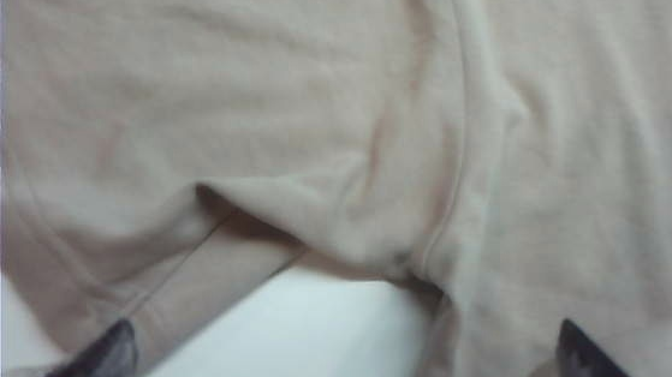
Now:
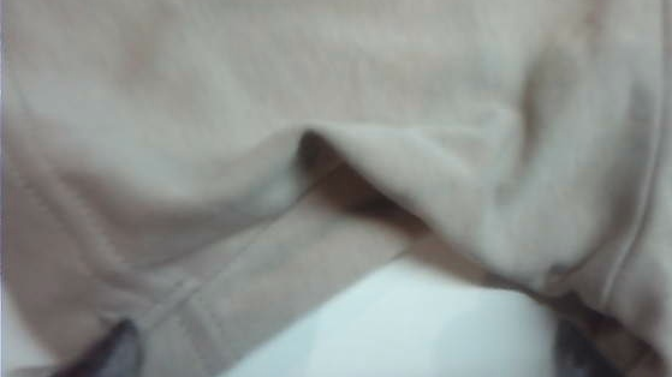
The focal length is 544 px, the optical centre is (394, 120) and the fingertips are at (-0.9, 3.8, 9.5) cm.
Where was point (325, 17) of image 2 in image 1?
[226, 115]
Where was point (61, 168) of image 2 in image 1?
[57, 229]
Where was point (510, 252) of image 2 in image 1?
[363, 250]
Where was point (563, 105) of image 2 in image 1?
[392, 145]
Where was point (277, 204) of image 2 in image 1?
[189, 234]
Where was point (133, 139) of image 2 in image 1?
[101, 208]
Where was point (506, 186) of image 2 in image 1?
[355, 206]
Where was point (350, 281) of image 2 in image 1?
[252, 284]
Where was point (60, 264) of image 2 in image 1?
[60, 287]
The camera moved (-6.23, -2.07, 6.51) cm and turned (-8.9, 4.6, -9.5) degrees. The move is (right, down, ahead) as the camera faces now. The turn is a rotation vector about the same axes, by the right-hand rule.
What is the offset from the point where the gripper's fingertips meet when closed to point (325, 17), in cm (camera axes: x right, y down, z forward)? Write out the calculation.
Same point in image 1: (226, 115)
Lens distortion: small
Without the rotation = (226, 115) rotated by (8.9, -4.6, 9.5) degrees = (184, -4)
Disparity in x = 184 - 325 = -141 px
Pixels from centre = 184 - 394 = -210 px
Depth = (focal length * move right - pixels from centre * move ahead) / disparity = (544 * (-6.23) - (-210) * 6.51) / (-141) = (-3389.12 - (-1367.1)) / (-141) = -2022.02 / (-141) = 14.3 cm
Right of the camera = (x - centre x) * depth / focal length = (325 - 394) * 14.3 / 544 = -1.8 cm
Down from the camera = (y - centre y) * depth / focal length = (17 - 120) * 14.3 / 544 = -2.7 cm
From the fingertips = (right, down, depth) - fingertips = (-1.8, -2.7, 14.3) - (-0.9, 3.8, 9.5) = (-0.9, -6.5, 4.8) cm
Would the fingertips close on that exact spot? no
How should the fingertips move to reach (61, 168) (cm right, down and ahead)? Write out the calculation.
Same point in image 1: (57, 229)
Lens distortion: small
Without the rotation = (57, 229) rotated by (8.9, -4.6, 9.5) degrees = (-9, 84)
Disparity in y = 84 - 168 = -84 px
Pixels from centre = 84 - 120 = -36 px
Depth = (focal length * move down - pixels from centre * move ahead) / disparity = (544 * (-2.07) - (-36) * 6.51) / (-84) = (-1126.08 - (-234.36)) / (-84) = -891.72 / (-84) = 10.6 cm
Right of the camera = (x - centre x) * depth / focal length = (61 - 394) * 10.6 / 544 = -6.5 cm
Down from the camera = (y - centre y) * depth / focal length = (168 - 120) * 10.6 / 544 = 0.9 cm
From the fingertips = (right, down, depth) - fingertips = (-6.5, 0.9, 10.6) - (-0.9, 3.8, 9.5) = (-5.6, -2.9, 1.1) cm
Would the fingertips close on that exact spot? no
